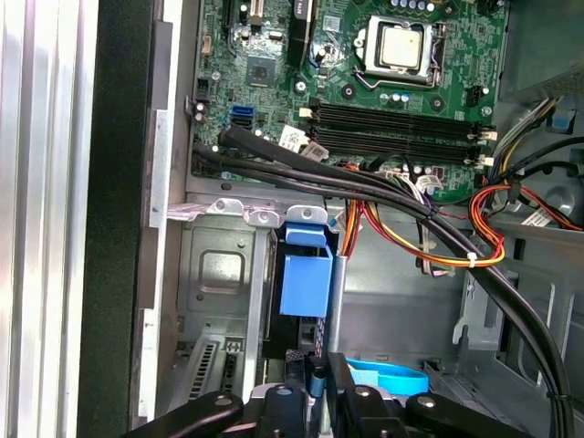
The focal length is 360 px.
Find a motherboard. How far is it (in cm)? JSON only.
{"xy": [363, 79], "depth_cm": 28.6}
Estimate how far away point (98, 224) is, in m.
0.128
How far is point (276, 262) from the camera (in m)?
0.159
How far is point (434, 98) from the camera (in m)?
0.295
